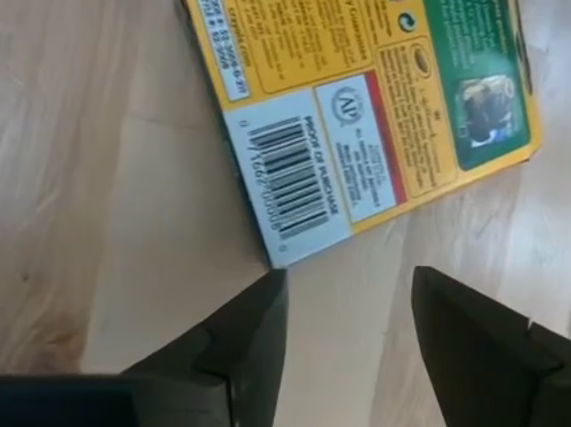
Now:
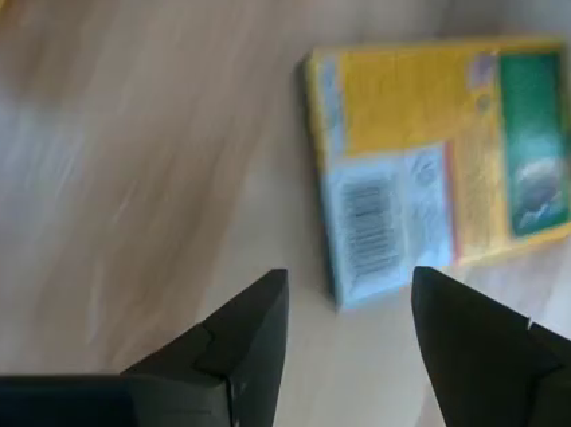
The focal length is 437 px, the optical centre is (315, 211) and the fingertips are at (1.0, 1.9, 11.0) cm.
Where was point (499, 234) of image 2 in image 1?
[446, 169]
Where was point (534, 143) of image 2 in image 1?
[472, 60]
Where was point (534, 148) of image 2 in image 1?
[473, 66]
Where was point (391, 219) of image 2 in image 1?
[315, 166]
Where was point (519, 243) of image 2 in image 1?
[471, 175]
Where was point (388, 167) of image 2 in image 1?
[301, 106]
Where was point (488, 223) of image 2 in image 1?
[432, 159]
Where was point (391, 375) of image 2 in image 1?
[342, 332]
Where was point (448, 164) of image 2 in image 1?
[372, 96]
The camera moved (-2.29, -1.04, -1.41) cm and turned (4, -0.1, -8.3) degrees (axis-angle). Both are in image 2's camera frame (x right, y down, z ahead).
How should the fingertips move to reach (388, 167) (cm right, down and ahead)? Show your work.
In image 1: (301, 106)
Lens distortion: small
Without the rotation = (301, 106) rotated by (-4, 0.1, 8.3) degrees = (315, 137)
Parallax in x = 315 - 388 = -73 px
Pixels from centre = 315 - 315 = 0 px
Depth = (focal length · move right - pixels from centre · move ahead) / parallax = (437 · (-2.29) - 0 · (-1.41)) / (-73) = (-1000.73 - 0) / (-73) = -1000.73 / (-73) = 13.7 cm
Right of the camera = (x - centre x) · depth / focal length = (388 - 315) · 13.7 / 437 = 2.3 cm
Down from the camera = (y - centre y) · depth / focal length = (167 - 211) · 13.7 / 437 = -1.4 cm
Offset = (right, down, depth) - fingertips = (2.3, -1.4, 13.7) - (1.0, 1.9, 11.0) = (1.3, -3.3, 2.7) cm
Between the fingers? no
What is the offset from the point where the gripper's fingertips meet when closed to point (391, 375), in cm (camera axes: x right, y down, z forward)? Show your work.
In image 1: (342, 332)
Lens distortion: small
Without the rotation = (342, 332) rotated by (-4, 0.1, 8.3) degrees = (323, 368)
Parallax in x = 323 - 391 = -68 px
Pixels from centre = 323 - 315 = 8 px
Depth = (focal length · move right - pixels from centre · move ahead) / parallax = (437 · (-2.29) - 8 · (-1.41)) / (-68) = (-1000.73 - (-11.28)) / (-68) = -989.45 / (-68) = 14.6 cm
Right of the camera = (x - centre x) · depth / focal length = (391 - 315) · 14.6 / 437 = 2.5 cm
Down from the camera = (y - centre y) · depth / focal length = (375 - 211) · 14.6 / 437 = 5.5 cm
Offset = (right, down, depth) - fingertips = (2.5, 5.5, 14.6) - (1.0, 1.9, 11.0) = (1.5, 3.6, 3.6) cm
Between the fingers? no
